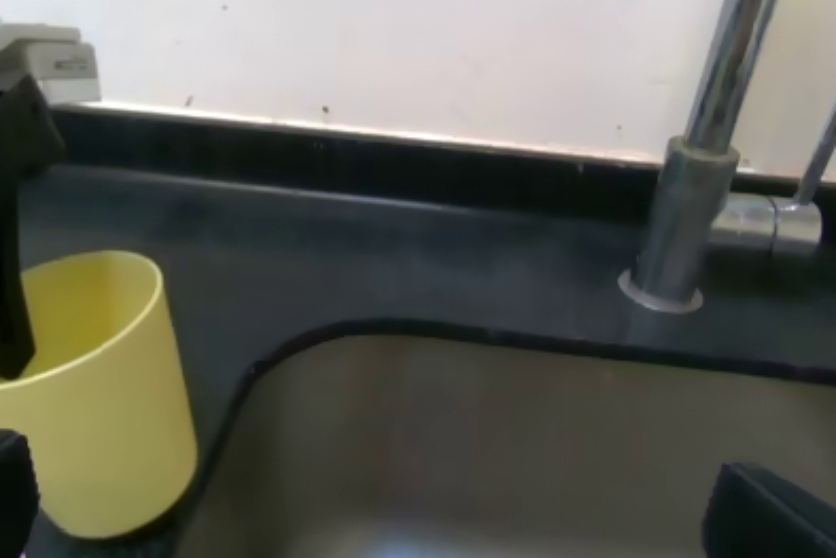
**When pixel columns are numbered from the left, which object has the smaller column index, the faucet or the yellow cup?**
The yellow cup.

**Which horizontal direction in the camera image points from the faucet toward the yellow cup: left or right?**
Left.

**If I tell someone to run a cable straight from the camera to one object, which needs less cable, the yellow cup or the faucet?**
The yellow cup.

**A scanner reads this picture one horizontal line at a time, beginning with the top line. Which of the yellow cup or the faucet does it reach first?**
The faucet.

